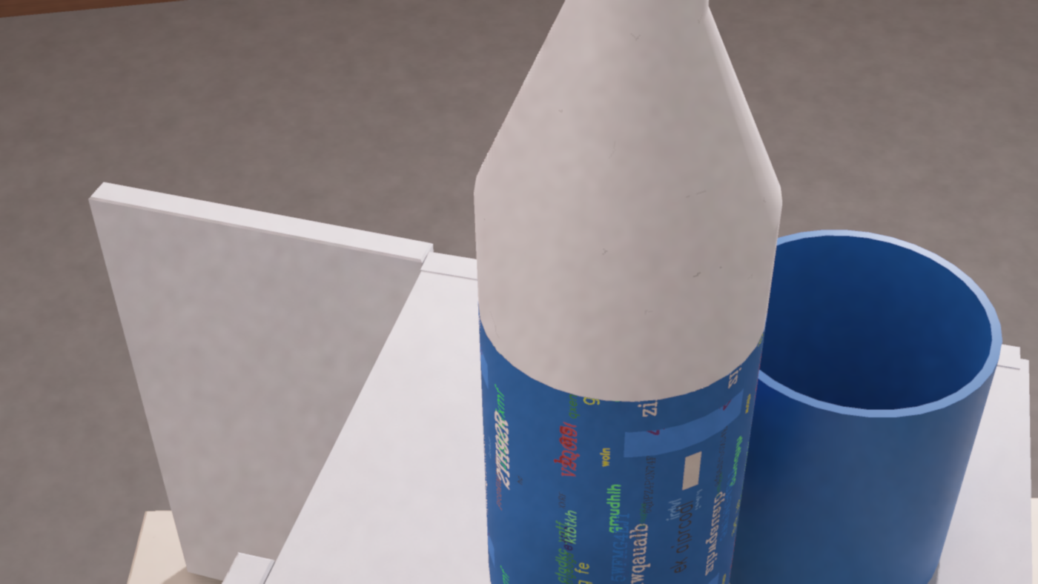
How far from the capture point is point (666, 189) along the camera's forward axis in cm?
30.7

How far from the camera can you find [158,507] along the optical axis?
1.877 m

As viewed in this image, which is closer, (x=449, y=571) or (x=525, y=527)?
(x=525, y=527)

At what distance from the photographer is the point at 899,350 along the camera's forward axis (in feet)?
1.599

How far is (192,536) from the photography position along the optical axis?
812mm

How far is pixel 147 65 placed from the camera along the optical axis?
9.027 feet

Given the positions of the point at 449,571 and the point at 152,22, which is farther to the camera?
the point at 152,22

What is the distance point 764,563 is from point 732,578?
2.1cm

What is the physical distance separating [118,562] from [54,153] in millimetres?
993

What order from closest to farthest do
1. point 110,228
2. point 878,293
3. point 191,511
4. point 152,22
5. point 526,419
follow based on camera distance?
point 526,419
point 878,293
point 110,228
point 191,511
point 152,22

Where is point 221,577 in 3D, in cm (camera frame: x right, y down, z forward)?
(-17.9, 17.2, 83.2)

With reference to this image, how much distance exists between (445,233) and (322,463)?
1610 mm

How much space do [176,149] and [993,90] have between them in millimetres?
1547

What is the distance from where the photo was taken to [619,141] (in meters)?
0.303

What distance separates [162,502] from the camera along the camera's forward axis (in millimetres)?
1883

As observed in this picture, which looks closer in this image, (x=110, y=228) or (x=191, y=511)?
(x=110, y=228)

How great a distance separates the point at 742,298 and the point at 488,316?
2.54 inches

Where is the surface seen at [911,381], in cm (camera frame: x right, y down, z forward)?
(13.9, 3.2, 49.0)

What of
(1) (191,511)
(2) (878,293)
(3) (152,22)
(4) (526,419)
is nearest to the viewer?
(4) (526,419)

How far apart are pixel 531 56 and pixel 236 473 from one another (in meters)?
2.089

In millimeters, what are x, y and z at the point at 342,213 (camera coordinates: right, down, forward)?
(-304, -136, 2375)

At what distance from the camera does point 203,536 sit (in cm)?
80.9

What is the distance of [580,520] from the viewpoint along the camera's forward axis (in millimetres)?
368
